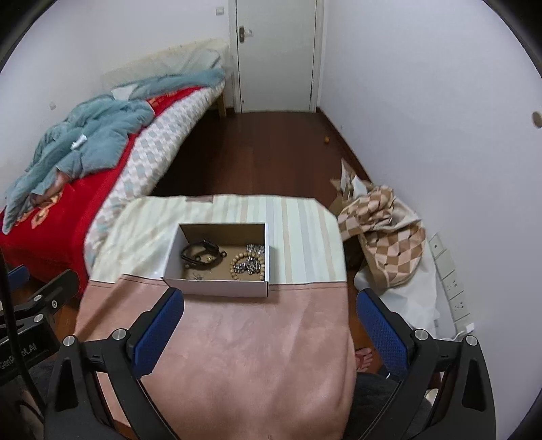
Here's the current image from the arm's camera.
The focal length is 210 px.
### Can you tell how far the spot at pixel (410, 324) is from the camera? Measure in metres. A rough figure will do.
That's 0.51 metres.

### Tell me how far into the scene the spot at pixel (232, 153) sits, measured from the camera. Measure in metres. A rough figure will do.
Estimated at 1.48 metres.

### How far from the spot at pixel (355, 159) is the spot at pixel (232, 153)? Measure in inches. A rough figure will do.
Straight line: 36 inches.

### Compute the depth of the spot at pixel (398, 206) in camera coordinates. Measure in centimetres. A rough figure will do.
Looks like 77 centimetres.

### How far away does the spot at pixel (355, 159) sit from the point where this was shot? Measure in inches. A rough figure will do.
It's 53 inches away.

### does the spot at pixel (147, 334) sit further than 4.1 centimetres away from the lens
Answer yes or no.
yes

